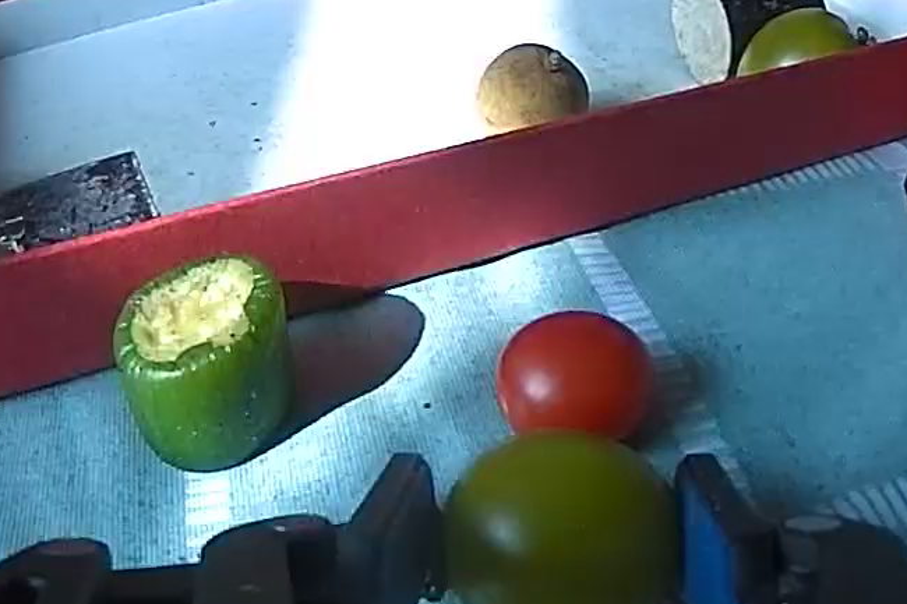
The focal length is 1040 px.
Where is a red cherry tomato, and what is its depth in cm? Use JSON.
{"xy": [576, 375], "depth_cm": 17.8}
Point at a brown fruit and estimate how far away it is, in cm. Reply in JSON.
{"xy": [535, 85], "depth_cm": 25.6}
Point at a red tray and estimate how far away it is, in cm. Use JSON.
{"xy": [364, 208], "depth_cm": 20.8}
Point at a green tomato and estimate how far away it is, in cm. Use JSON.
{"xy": [563, 543], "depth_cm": 13.2}
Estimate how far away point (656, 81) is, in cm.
30.8
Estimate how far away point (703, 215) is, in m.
0.250
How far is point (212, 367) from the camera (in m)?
0.168
